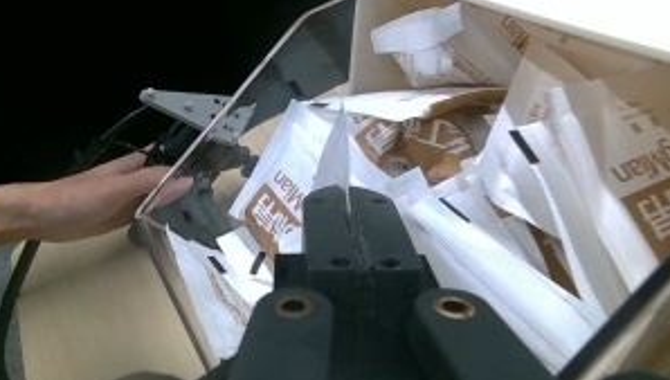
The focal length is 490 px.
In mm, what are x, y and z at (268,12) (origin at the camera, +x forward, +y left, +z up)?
(555, 76, 202)

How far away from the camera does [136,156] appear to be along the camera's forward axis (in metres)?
0.386

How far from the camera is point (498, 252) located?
0.377ft

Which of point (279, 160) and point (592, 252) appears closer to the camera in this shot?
point (592, 252)

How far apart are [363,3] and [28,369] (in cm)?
37.3

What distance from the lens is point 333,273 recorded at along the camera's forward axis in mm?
81

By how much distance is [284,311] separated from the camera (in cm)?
7.1

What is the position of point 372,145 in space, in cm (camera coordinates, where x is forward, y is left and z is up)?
(15.5, -1.1, 1.4)

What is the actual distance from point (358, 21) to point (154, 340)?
0.969 feet

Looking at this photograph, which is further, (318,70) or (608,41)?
(318,70)

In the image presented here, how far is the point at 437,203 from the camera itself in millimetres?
125

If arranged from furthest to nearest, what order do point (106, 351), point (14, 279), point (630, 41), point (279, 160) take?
1. point (14, 279)
2. point (106, 351)
3. point (279, 160)
4. point (630, 41)

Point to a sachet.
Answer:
[333,158]

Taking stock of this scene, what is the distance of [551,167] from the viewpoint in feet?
0.392

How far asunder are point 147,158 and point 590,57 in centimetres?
31.7

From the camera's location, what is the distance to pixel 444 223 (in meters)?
0.122

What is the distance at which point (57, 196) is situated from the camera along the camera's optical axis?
1.173 feet
